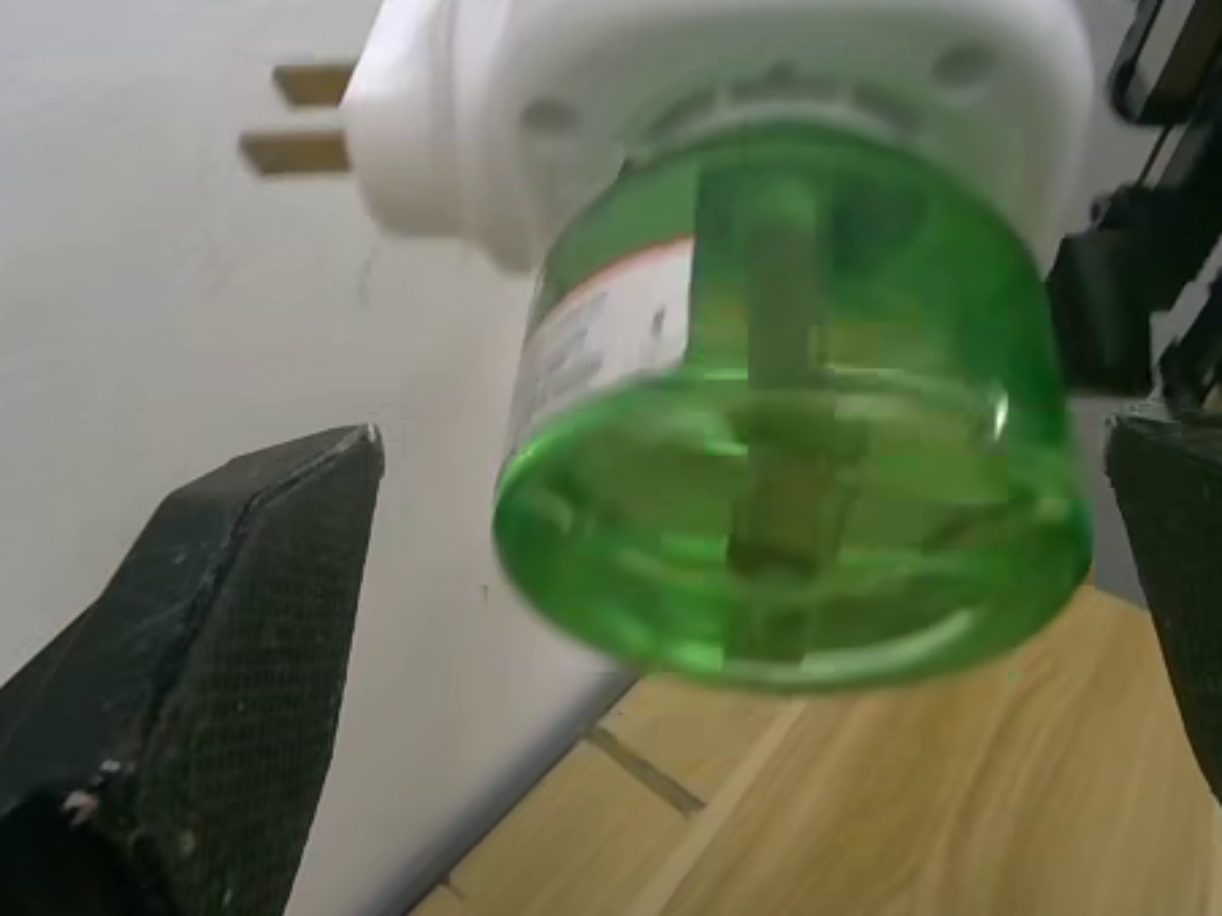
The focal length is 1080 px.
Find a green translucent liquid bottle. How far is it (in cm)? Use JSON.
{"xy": [789, 475], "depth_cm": 7.9}
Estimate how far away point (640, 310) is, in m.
0.080
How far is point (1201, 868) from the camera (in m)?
0.332
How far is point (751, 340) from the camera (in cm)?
7.6
